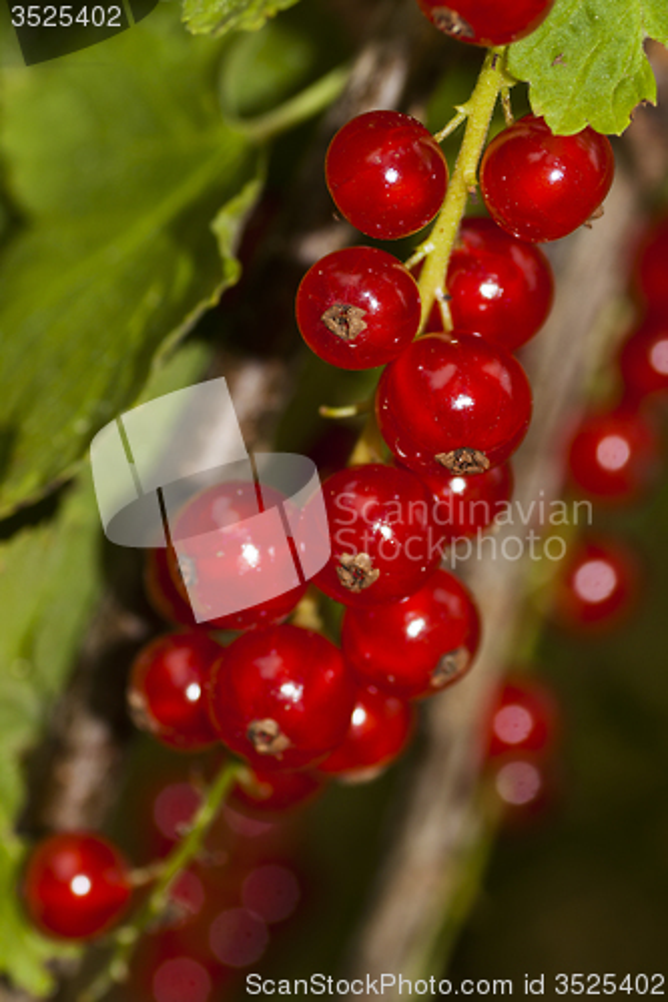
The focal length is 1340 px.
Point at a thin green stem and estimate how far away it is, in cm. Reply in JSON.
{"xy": [460, 183], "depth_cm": 8.4}
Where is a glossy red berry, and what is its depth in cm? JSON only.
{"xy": [454, 403], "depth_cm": 8.2}
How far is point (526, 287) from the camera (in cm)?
9.1
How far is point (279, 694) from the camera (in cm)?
9.0
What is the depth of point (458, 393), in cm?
8.2
